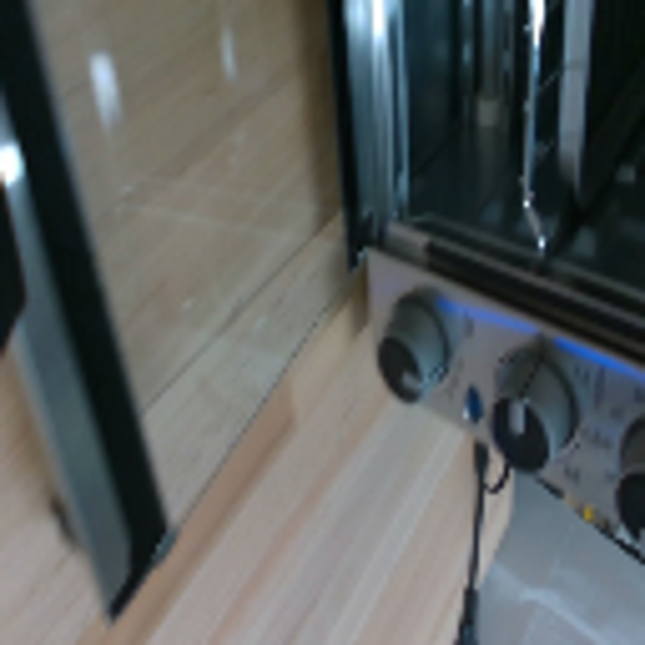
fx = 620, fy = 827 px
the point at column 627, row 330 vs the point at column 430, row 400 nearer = The point at column 627, row 330.
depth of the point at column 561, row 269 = 29 cm.
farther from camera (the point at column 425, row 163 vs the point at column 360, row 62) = The point at column 425, row 163.
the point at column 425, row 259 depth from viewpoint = 32 cm.
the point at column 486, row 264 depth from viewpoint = 30 cm.
